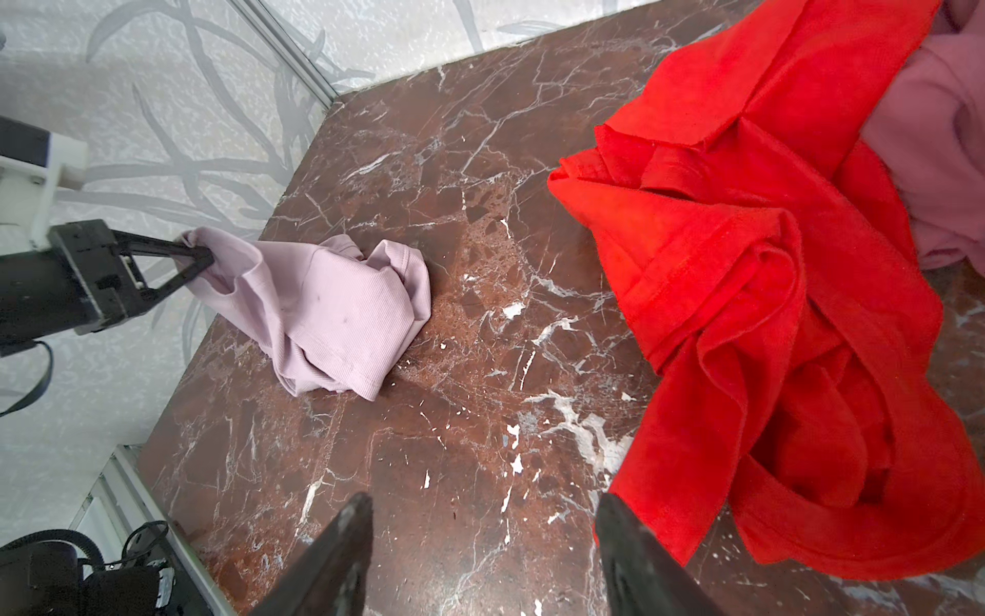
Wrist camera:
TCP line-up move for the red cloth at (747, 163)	Right 0.166 meters / up 0.067 meters.
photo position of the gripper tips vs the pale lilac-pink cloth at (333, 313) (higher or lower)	Lower.
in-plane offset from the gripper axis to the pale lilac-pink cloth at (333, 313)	Left 0.148 meters / down 0.077 meters.
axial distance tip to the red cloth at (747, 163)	0.164 meters.
